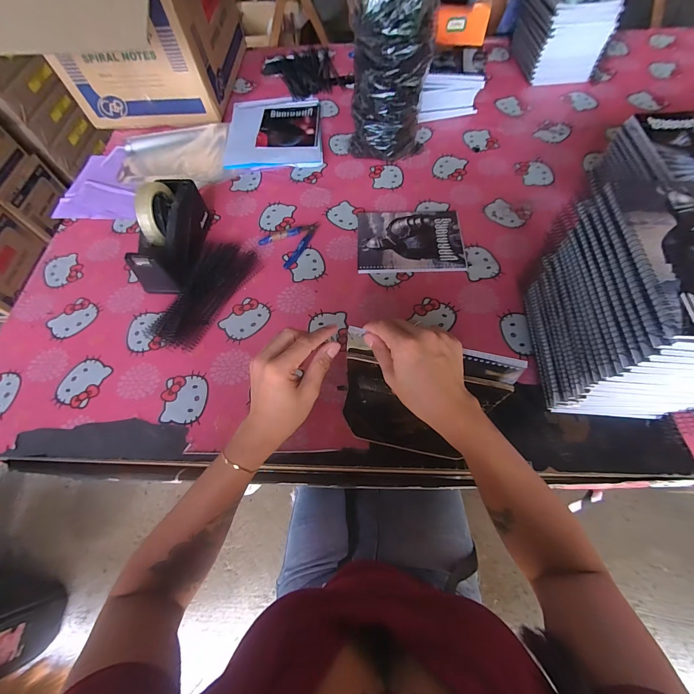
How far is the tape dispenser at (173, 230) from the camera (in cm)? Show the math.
Opposite edges: (168, 179), (168, 294)
True span ≈ 20.8 cm
Apparent span = 294 - 179 = 115 px
Focal length ≈ 330 px
Distance = focal length * true span / apparent span = 330 * 20.8 / 115 = 59.7 cm
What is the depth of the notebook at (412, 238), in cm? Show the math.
Opposite edges: (357, 244), (463, 243)
True span ≈ 20.4 cm
Apparent span = sqrt((463 - 357)^2 + (244 - 243)^2) = 106 px
Distance = focal length * true span / apparent span = 330 * 20.4 / 106 = 63.5 cm
